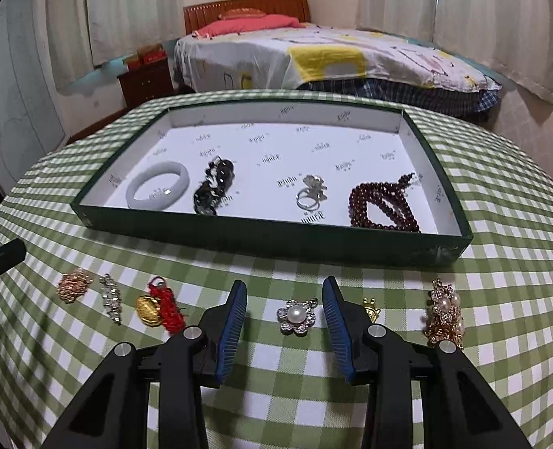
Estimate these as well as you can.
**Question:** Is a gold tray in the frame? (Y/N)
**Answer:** N

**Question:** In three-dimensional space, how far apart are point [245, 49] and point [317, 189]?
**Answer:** roughly 0.63 m

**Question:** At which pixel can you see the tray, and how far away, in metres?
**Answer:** [265, 238], 0.15 m

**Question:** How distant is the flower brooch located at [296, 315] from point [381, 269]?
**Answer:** roughly 0.07 m

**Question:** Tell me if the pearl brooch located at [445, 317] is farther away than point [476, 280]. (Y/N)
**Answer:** N

